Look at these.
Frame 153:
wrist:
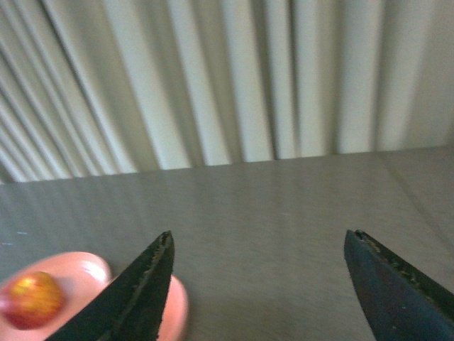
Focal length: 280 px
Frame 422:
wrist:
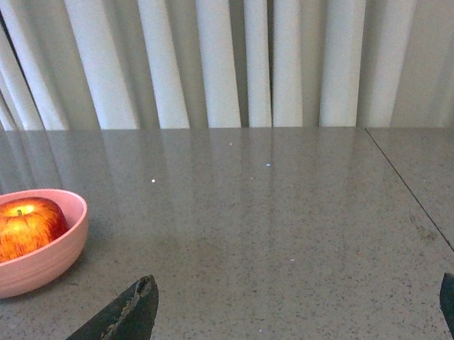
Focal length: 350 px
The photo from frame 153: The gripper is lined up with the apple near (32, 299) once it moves 279 mm to the left and 276 mm down.
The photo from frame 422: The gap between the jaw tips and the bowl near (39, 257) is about 262 mm.
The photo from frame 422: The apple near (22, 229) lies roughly 292 mm from the fingertips.
